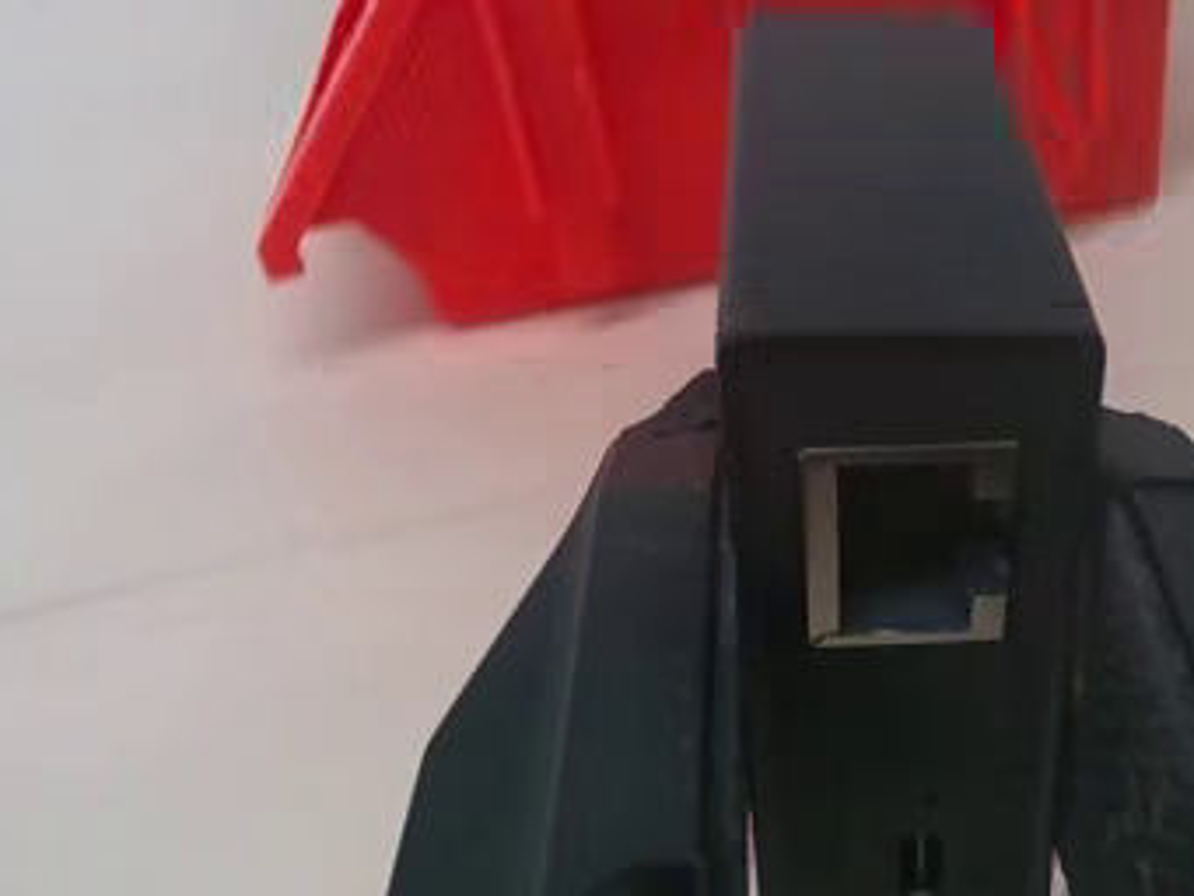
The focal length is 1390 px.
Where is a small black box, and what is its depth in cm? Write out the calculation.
Pixel: (905, 327)
Endpoints: (730, 509), (1094, 509)
Span in the image = 1094 − 730 = 364 px
Real span ≈ 1.9 cm
Depth = focal length × real span ÷ span in the image = 1390 × 1.9 ÷ 364 = 7.3 cm
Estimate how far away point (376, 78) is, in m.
0.258
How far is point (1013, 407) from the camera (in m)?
0.071
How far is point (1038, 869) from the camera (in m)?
0.083
